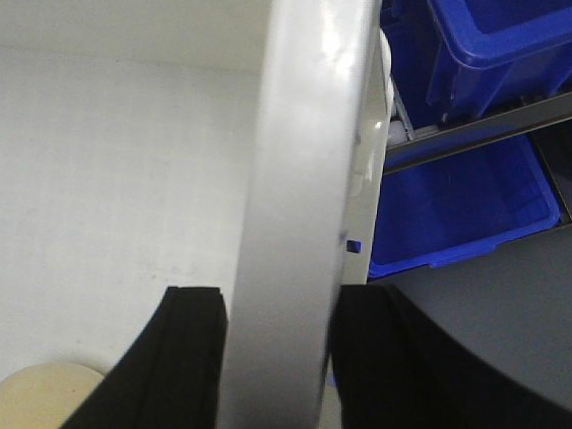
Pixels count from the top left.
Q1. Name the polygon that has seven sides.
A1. A heptagon.

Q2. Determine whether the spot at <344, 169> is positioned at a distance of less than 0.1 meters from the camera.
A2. yes

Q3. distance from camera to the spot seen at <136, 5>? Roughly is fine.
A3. 0.24 meters

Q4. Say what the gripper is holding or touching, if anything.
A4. The dark gripper fingers seem to be holding a long, smooth grey object.

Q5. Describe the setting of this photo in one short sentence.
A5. It shows a pale, flat tabletop with a grey floor beyond its edge.

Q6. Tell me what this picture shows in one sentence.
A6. A dark gripper with a long grey object between its fingers is above a pale surface, with a round beige item at the lower left and blue plastic containers at the right.

